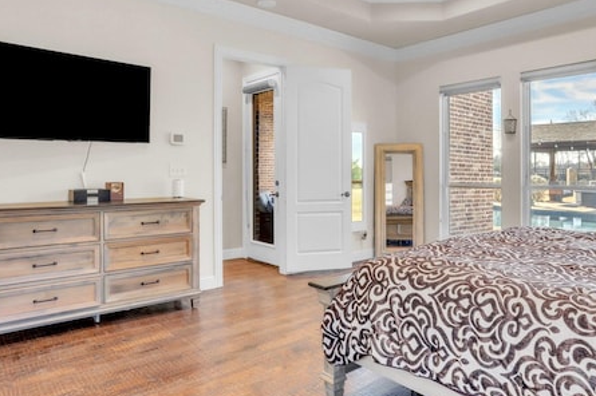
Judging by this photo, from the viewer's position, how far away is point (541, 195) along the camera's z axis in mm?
4611

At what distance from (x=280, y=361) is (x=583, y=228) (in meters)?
3.36

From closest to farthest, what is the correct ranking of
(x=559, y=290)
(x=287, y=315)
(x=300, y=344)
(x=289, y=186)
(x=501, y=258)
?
1. (x=559, y=290)
2. (x=501, y=258)
3. (x=300, y=344)
4. (x=287, y=315)
5. (x=289, y=186)

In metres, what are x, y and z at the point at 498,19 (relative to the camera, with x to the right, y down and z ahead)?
(2.18, -1.94, 4.60)

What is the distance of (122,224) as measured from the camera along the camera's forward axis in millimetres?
3543

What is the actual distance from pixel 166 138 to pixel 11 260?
1.54m

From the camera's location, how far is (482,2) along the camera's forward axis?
4.32 metres

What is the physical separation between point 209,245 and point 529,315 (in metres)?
3.40

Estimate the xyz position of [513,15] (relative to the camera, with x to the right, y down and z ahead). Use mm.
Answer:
(2284, -1934, 4468)

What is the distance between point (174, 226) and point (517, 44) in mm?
3988

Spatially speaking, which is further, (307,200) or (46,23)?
(307,200)

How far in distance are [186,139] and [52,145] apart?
109cm

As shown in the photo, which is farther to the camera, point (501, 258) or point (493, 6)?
point (493, 6)

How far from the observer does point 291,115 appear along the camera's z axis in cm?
496

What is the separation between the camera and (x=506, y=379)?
1.49 meters

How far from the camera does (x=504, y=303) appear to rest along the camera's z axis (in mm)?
1536

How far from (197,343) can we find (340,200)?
2.58 meters

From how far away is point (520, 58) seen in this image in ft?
15.1

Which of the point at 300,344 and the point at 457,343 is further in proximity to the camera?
the point at 300,344

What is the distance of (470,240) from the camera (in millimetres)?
2583

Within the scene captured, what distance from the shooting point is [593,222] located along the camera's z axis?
422cm

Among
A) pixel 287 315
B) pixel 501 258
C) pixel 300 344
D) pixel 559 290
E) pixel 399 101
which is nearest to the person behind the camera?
pixel 559 290

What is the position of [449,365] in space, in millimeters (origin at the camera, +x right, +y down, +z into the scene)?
(561, 616, 1667)
